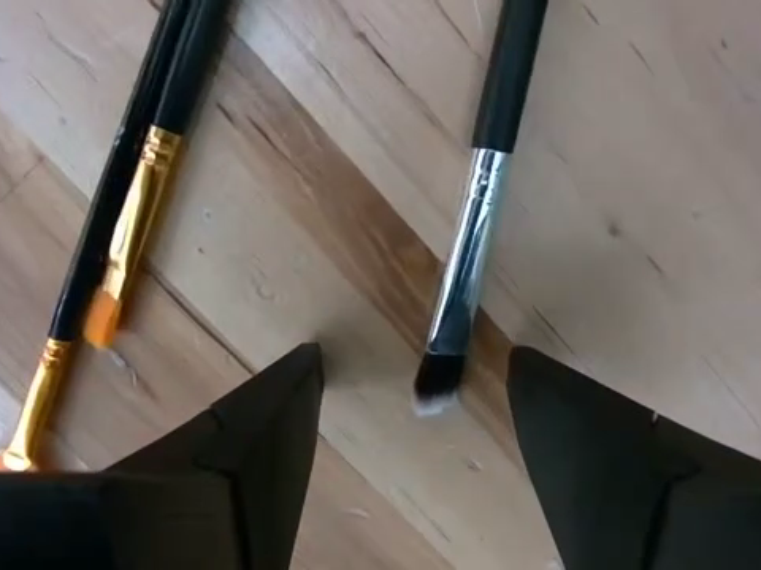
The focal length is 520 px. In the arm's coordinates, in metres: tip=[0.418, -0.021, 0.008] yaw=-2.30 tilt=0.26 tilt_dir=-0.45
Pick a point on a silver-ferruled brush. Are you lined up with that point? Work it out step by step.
Silver-ferruled brush: pixel (470, 238)
Going straight down, the gripper lands at: (416, 379)
Gap right in the picture ≈ 0.011 m
Gap up in the picture ≈ 0.030 m
Picture right, in the arm's axes = (cos(yaw), sin(yaw)) = (cos(-2.30), sin(-2.30)) = (-0.666, -0.746)
Picture up, in the arm's axes = (-sin(yaw), cos(yaw)) = (0.746, -0.666)
Move = gap right × picture right + gap up × picture up = 0.011 × (-0.666, -0.746) + 0.030 × (0.746, -0.666) = (0.015, -0.028) m
Goal = tip + move = (0.418, -0.021) + (0.015, -0.028) = (0.433, -0.049) m
Length of the move = √(0.015² + (-0.028)²) = 0.032 m
Lined up (within 0.02 m)? 0.032 ≥ 0.02, so no
